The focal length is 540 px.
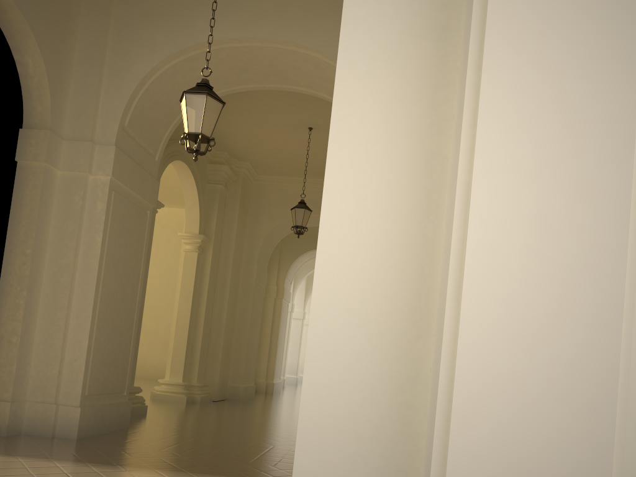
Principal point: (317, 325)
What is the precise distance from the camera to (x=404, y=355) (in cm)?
236

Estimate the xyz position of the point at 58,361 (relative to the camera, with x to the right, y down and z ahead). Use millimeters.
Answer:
(-3447, 477, 7229)

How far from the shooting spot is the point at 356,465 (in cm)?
234

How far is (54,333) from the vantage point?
286 inches

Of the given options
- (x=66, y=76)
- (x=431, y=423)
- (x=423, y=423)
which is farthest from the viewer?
(x=66, y=76)

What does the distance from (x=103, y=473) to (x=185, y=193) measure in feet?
31.0

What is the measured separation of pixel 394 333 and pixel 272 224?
45.9 feet

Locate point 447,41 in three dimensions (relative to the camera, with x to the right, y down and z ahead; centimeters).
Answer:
(58, -128, 244)

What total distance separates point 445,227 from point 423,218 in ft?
0.40

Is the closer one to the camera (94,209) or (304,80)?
(94,209)

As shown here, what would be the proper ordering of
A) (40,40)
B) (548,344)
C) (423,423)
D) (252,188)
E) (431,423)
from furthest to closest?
(252,188) → (40,40) → (423,423) → (431,423) → (548,344)

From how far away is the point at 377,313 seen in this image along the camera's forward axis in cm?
238

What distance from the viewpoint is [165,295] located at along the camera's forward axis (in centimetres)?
2088

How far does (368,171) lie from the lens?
2.44 m

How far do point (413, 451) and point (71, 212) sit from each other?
6.63 m

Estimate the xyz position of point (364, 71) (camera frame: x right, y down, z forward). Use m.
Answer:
(0.21, -1.15, 2.48)

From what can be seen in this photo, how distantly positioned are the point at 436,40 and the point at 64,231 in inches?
249

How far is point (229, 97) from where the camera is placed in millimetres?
11250

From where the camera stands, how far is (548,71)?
1.98 m

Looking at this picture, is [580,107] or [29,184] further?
[29,184]

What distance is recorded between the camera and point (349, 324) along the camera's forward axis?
2.39m

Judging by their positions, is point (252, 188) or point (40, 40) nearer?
point (40, 40)

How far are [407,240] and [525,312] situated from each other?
669 mm
